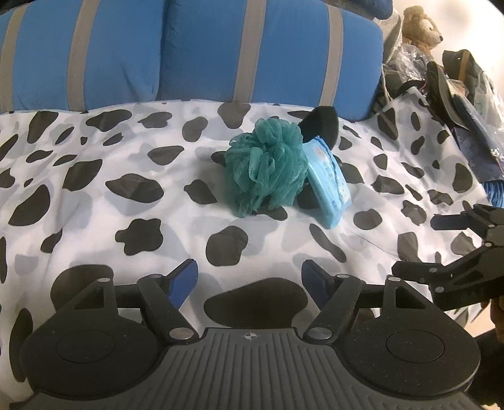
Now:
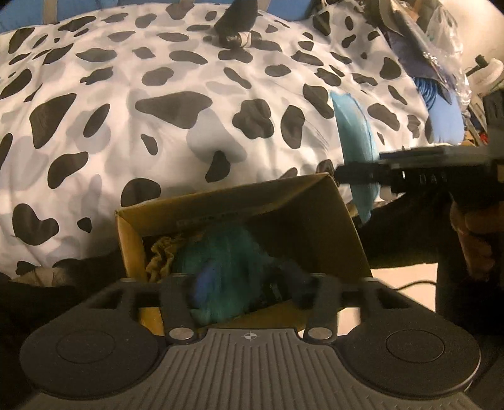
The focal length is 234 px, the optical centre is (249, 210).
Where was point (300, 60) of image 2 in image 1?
[382, 190]
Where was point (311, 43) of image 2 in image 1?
[384, 157]
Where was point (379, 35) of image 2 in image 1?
[448, 135]
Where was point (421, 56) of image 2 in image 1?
[489, 155]
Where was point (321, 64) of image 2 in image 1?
[402, 189]
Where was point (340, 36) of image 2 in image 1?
[408, 139]
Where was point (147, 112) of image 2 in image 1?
[223, 322]
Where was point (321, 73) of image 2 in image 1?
[407, 208]
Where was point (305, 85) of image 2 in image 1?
[398, 238]
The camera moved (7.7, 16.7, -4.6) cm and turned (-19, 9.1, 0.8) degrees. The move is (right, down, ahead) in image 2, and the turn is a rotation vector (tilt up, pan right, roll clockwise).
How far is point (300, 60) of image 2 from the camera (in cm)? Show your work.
Match in image 1: (382, 190)
Lens distortion: too large to triangulate
Estimated depth ~ 45.2 cm
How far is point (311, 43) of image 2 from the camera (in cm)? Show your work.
Match in image 1: (384, 157)
Lens distortion: too large to triangulate
Estimated depth ~ 50.7 cm
